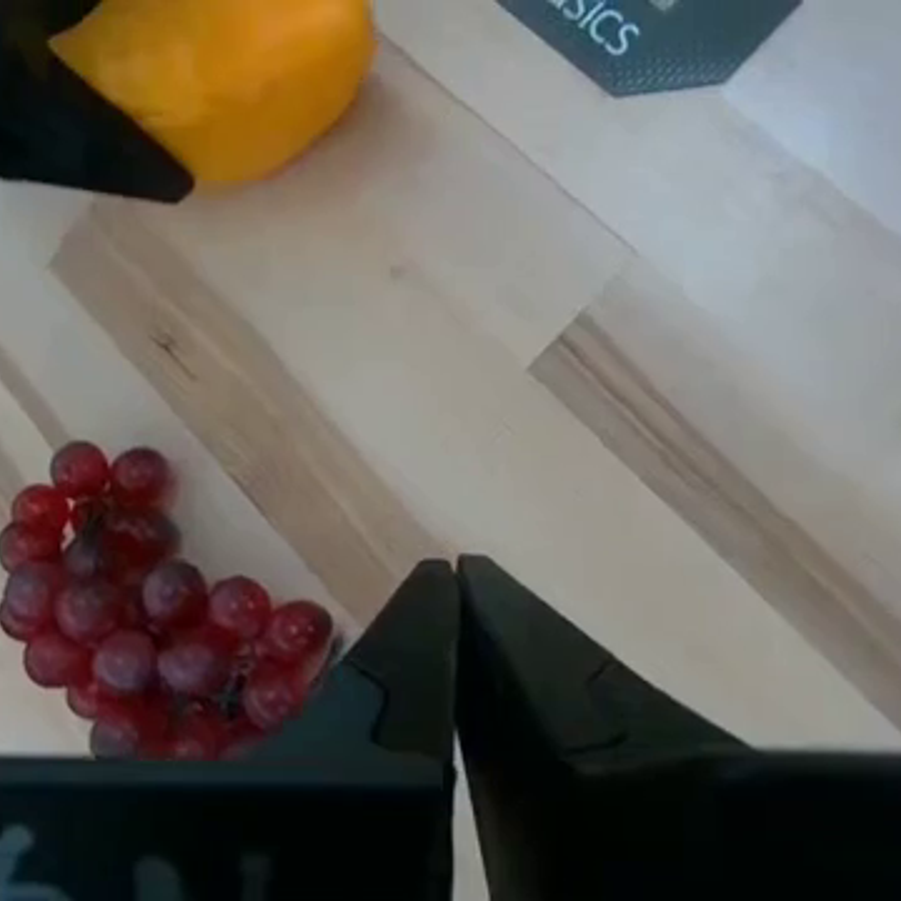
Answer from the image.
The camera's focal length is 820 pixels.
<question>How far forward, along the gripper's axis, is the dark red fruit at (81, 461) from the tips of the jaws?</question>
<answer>0.141 metres</answer>
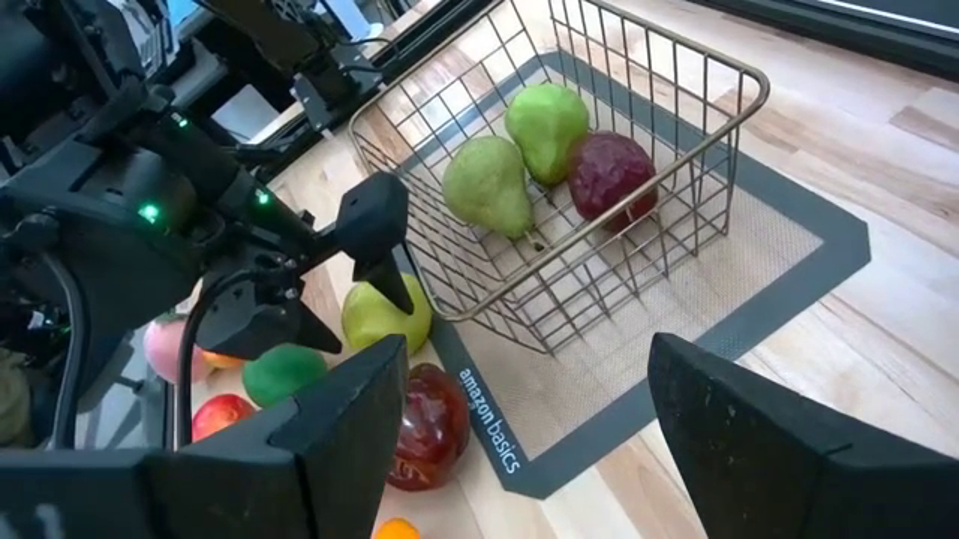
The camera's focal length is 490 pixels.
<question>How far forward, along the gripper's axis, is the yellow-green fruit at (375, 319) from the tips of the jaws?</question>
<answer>0.259 metres</answer>
